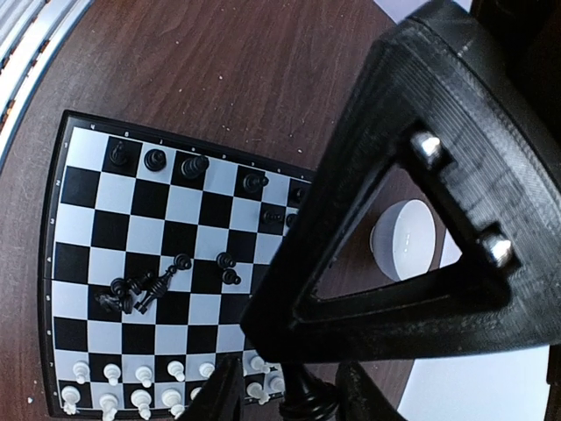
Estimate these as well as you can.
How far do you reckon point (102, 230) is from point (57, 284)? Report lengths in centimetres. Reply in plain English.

Point (57, 284) lies at a distance from point (102, 230) of about 6.3 centimeters.

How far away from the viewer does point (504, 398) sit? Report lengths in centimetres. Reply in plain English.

In this image, the depth of point (504, 398) is roughly 36.9 centimeters.

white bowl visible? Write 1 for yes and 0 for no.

1

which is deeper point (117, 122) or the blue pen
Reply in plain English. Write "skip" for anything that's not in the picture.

skip

